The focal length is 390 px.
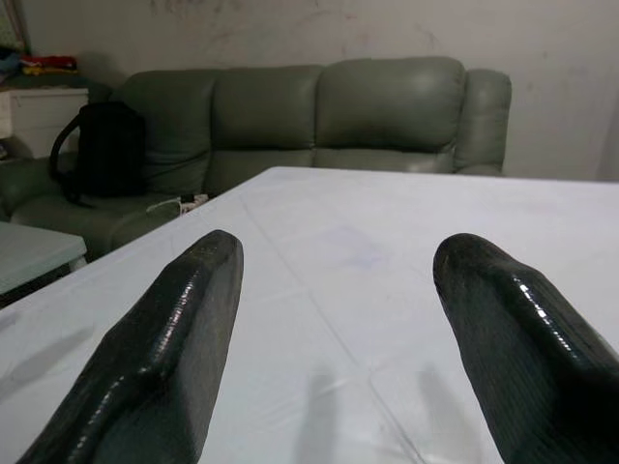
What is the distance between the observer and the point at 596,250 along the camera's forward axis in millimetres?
410

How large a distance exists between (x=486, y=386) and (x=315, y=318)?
237 mm

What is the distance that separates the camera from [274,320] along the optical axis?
30.7cm

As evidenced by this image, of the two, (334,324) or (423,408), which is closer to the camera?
(423,408)

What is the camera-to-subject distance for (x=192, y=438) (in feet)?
0.22

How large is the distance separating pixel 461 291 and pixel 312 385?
177mm

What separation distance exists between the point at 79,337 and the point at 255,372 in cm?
13.9

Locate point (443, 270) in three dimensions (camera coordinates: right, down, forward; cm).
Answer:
(3.4, 1.1, 9.9)

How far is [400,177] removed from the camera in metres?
0.82

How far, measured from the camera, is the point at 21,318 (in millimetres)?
314

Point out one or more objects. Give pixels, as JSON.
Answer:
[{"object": "black backpack", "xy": [106, 144]}]

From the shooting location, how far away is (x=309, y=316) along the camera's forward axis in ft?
1.02

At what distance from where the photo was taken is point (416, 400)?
227mm

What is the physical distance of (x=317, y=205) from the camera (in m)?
0.58

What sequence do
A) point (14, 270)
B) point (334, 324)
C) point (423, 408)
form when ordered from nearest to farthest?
1. point (423, 408)
2. point (334, 324)
3. point (14, 270)

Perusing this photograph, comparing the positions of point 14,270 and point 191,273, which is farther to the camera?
point 14,270

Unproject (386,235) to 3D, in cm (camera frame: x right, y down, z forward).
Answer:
(8.9, 0.9, 46.0)

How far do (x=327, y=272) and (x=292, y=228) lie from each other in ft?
0.41
